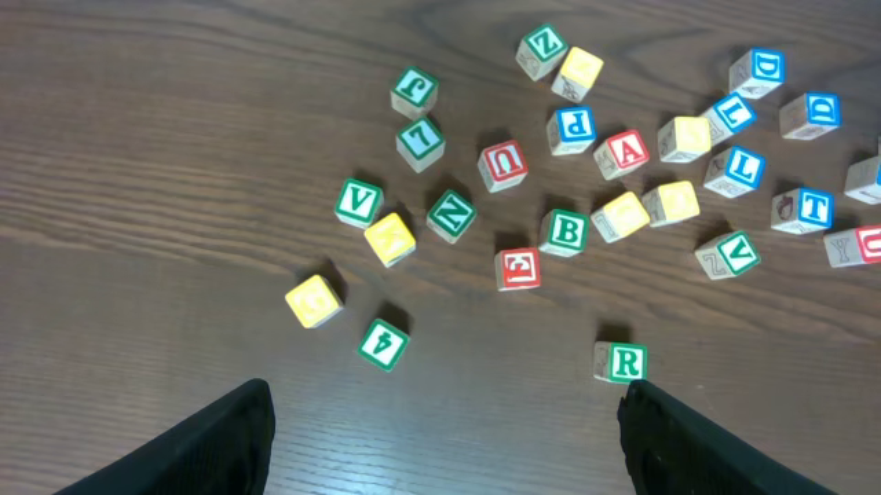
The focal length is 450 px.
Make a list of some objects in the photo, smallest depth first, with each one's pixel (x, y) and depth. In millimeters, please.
green letter cube: [383, 344]; 335 mm
yellow cube: [313, 301]; 337 mm
green letter cube: [614, 362]; 343 mm
yellow cube: [390, 238]; 349 mm
red letter cube: [516, 268]; 351 mm
green letter cube: [358, 204]; 351 mm
green letter cube: [452, 215]; 355 mm
green letter cube: [562, 233]; 358 mm
green letter cube: [420, 143]; 363 mm
yellow cube: [625, 215]; 363 mm
green letter cube: [730, 255]; 363 mm
red letter cube: [501, 167]; 364 mm
yellow cube: [675, 202]; 368 mm
green letter cube: [415, 94]; 371 mm
red letter cube: [621, 154]; 372 mm
blue letter cube: [800, 211]; 374 mm
yellow cube: [684, 139]; 379 mm
yellow cube: [580, 69]; 383 mm
green letter cube: [541, 51]; 384 mm

